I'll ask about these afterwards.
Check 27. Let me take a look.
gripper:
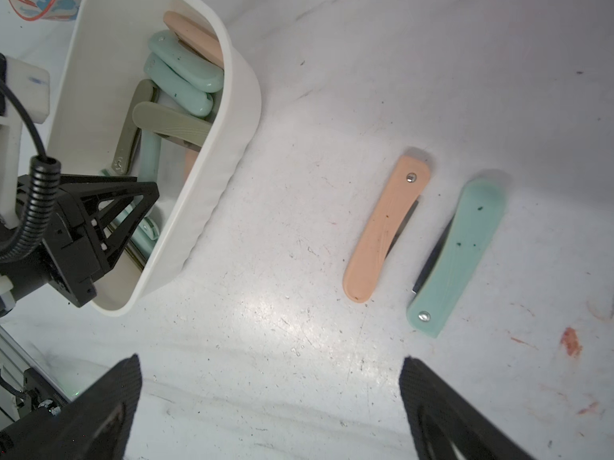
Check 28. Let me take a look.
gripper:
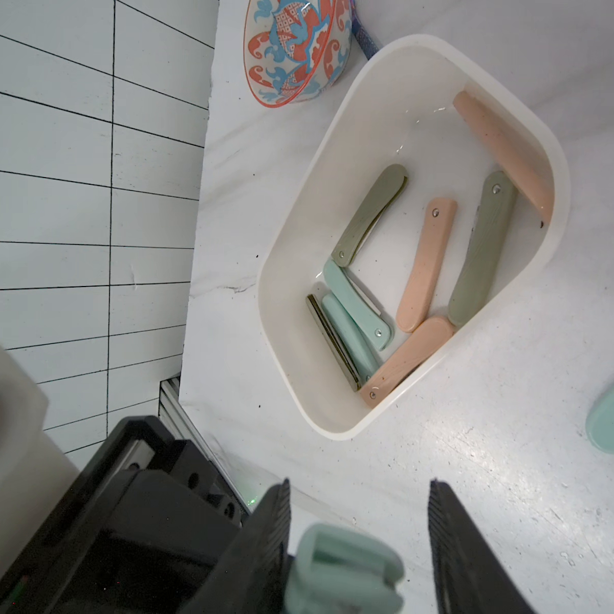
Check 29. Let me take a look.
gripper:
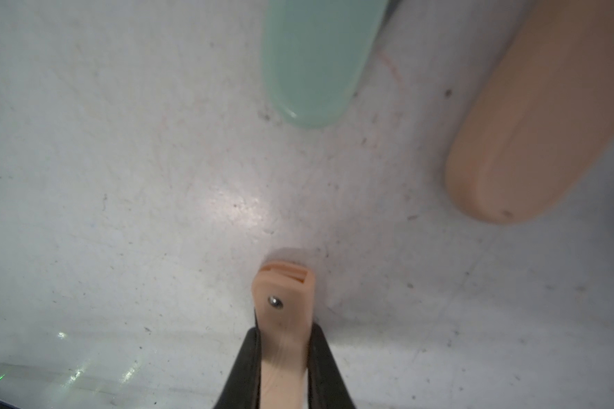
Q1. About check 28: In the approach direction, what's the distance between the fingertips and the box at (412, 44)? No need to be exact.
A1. Approx. 7 in.

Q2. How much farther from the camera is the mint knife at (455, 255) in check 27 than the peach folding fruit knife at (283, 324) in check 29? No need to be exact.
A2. 3 in.

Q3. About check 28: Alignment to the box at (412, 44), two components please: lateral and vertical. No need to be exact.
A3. Right 1 in; up 5 in.

